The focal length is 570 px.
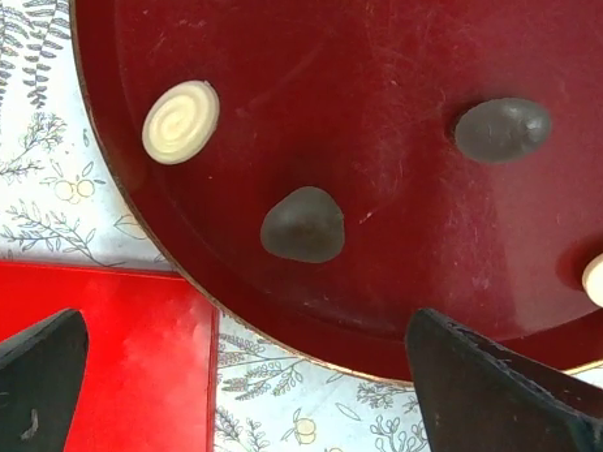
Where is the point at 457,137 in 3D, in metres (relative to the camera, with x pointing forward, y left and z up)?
(0.226, -0.060, 0.034)

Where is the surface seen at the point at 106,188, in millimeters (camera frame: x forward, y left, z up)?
(251, 89, 17)

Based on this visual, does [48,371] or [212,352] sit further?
[212,352]

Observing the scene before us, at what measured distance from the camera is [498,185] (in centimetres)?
24.8

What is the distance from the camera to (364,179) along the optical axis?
9.73 inches

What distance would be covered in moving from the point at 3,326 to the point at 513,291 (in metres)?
0.238

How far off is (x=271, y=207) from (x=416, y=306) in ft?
0.255

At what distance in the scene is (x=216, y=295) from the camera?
0.232 m

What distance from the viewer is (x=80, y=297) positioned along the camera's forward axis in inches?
10.11

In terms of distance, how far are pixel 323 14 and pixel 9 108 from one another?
14.5cm

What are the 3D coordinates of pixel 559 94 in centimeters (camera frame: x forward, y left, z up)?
(24.2, -10.4, 5.3)

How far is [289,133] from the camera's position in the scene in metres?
0.244

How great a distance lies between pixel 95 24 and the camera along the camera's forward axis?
22.5 cm

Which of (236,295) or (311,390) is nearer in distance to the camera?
(236,295)

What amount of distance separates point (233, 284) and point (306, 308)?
0.114ft

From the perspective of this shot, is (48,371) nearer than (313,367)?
Yes

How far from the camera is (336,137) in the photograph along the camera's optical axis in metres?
0.245

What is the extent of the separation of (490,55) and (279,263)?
0.402 feet

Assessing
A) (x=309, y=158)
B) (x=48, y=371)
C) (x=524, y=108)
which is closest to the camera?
(x=48, y=371)

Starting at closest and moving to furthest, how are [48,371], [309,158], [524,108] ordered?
1. [48,371]
2. [524,108]
3. [309,158]

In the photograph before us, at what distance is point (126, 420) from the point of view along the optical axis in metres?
0.266

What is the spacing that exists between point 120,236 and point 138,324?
1.68 inches

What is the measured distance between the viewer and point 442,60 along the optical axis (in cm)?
24.0
